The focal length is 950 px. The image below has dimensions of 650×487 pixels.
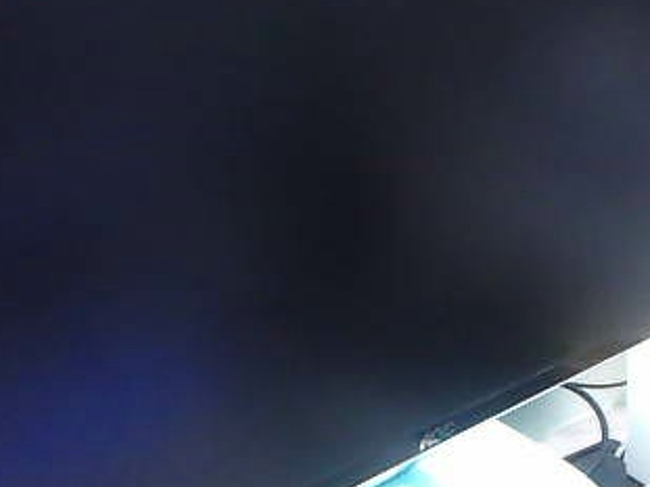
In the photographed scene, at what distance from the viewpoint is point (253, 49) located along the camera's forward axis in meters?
0.373

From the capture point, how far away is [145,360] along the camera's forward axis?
391mm

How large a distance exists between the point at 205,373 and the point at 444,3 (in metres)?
0.192

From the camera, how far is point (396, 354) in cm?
46.5

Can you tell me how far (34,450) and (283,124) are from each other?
6.33 inches

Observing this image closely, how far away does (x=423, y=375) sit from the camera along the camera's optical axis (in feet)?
1.575

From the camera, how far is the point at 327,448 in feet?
1.511

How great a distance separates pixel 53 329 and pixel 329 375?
13.5cm

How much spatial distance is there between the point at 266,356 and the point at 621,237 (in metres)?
0.228

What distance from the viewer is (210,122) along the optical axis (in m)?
0.373

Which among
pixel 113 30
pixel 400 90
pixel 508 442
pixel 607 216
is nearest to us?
pixel 113 30

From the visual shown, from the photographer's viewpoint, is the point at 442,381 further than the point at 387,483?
No

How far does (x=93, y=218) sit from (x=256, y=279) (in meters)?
0.078

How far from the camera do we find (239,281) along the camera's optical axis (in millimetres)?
403

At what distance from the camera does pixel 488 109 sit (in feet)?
1.468

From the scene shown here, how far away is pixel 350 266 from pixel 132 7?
15.4 cm

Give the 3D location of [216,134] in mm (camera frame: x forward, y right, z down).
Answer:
(376, -43, -43)

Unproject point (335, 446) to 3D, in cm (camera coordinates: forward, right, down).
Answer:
(46.3, 0.5, 9.8)

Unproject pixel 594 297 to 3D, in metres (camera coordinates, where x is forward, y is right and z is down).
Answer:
(0.535, 0.154, 0.031)

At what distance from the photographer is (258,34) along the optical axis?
1.220 ft

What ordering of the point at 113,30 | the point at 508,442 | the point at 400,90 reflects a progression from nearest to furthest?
the point at 113,30, the point at 400,90, the point at 508,442

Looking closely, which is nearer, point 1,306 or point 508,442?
point 1,306

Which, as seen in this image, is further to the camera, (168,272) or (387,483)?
(387,483)
